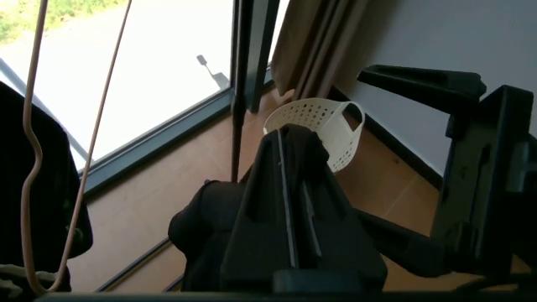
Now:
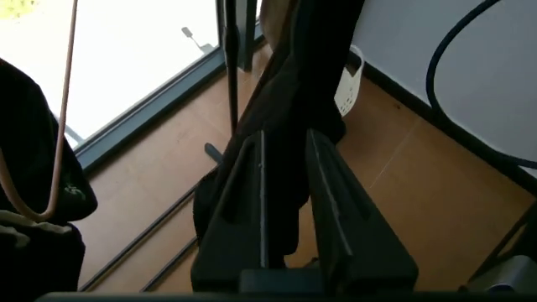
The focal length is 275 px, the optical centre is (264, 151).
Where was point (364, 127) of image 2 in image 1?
[362, 177]
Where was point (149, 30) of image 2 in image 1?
[166, 68]
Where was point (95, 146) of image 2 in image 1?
[100, 170]
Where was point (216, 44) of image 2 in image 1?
[228, 84]
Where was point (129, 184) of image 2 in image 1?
[126, 213]
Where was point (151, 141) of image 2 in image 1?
[153, 171]
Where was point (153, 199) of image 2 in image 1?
[147, 230]
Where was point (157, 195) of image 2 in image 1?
[151, 227]
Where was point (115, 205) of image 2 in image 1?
[109, 232]
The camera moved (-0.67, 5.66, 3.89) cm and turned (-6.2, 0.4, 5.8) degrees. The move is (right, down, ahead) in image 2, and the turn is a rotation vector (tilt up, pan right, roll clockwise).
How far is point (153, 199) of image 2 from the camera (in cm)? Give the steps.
Same point in image 1: (147, 230)
Lens distortion: small
Corrected for the turn = (147, 230) rotated by (6.2, -0.4, -5.8) degrees = (155, 210)
Disparity in y = 210 − 199 = 11 px
Pixels from centre = 210 − 151 = 59 px
Depth = (focal length × move down − pixels from centre × move ahead) / disparity = (275 × 5.66 − 59 × 3.89) / 11 = (1556.5 − 229.51) / 11 = 1326.99 / 11 = 120.6 cm
